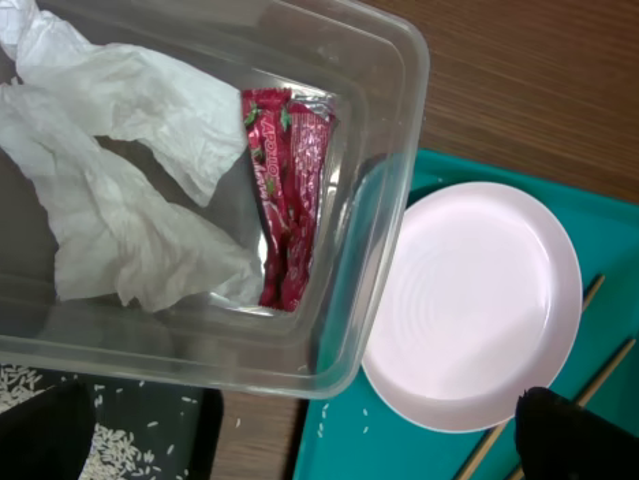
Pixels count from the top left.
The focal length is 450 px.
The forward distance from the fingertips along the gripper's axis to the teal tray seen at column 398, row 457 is 16.7 cm.
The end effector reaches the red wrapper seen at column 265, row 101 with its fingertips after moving 2.4 cm left, 3.4 cm up and 20.5 cm forward.
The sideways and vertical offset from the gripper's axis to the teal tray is 7.1 cm right and 22.6 cm down.
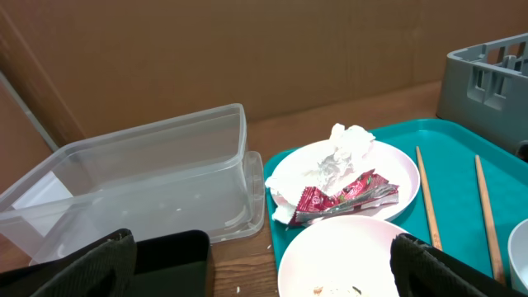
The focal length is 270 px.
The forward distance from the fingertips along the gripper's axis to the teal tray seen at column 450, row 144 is 27.7 cm.
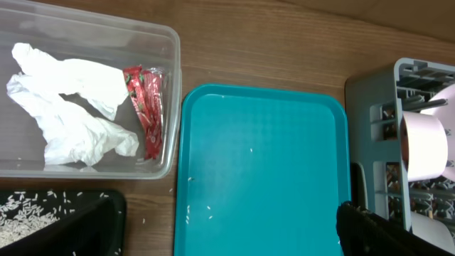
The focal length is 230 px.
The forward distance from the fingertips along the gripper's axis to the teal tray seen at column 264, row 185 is 23.4 cm.
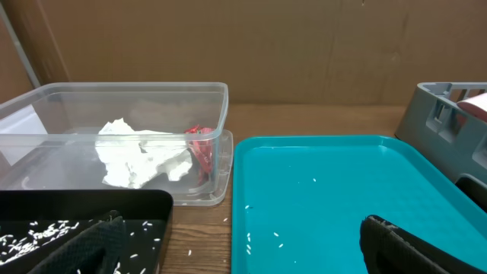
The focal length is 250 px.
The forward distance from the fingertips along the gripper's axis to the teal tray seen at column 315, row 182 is 22.4 cm.
